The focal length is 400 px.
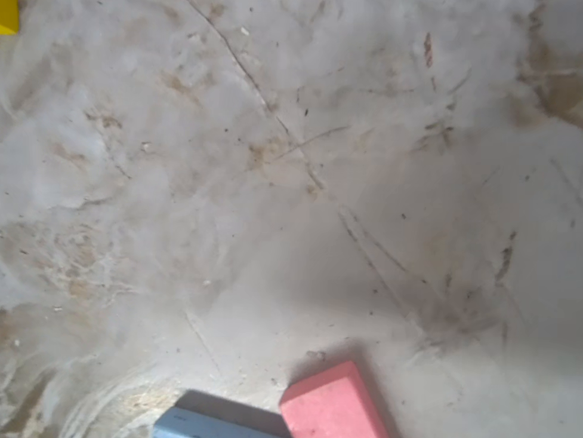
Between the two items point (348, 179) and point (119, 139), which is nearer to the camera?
point (348, 179)

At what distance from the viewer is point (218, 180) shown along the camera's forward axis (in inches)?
6.00

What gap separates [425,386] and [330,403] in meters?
0.035

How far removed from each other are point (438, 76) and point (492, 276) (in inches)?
2.47

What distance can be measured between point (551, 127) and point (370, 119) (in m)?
0.055

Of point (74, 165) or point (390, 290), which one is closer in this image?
point (390, 290)

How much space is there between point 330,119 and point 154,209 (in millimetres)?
74

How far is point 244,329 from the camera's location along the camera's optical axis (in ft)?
0.498

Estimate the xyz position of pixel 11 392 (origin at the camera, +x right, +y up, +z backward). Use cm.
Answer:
(-12.8, -7.5, -17.9)

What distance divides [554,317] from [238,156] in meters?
0.119

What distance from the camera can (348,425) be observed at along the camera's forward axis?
0.127m

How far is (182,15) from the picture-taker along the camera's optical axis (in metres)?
0.153

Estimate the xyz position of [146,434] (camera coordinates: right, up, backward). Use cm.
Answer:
(-6.2, -8.6, -16.4)

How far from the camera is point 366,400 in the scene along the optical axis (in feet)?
0.431

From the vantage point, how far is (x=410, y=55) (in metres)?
0.135

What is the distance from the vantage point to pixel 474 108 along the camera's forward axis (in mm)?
131

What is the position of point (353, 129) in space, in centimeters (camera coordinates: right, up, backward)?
(2.1, 2.7, -14.0)

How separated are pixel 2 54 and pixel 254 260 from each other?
128 millimetres

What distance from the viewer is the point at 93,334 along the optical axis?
0.168m

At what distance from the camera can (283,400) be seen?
13.5cm

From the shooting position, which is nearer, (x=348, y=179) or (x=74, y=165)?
(x=348, y=179)
